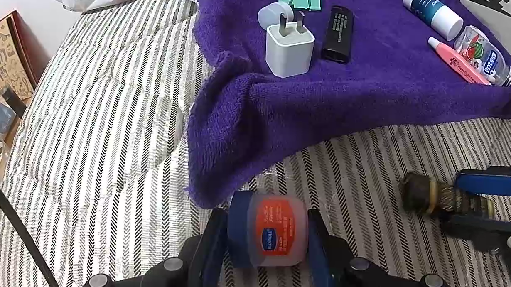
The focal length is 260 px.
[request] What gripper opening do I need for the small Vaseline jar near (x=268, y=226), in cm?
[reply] Approximately 3 cm.
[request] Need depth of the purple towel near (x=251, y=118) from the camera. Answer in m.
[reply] Depth: 0.12 m.
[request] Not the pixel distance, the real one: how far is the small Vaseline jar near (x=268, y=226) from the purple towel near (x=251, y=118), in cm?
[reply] About 5 cm.
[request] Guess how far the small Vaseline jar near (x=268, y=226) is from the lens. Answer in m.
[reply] Around 0.10 m.
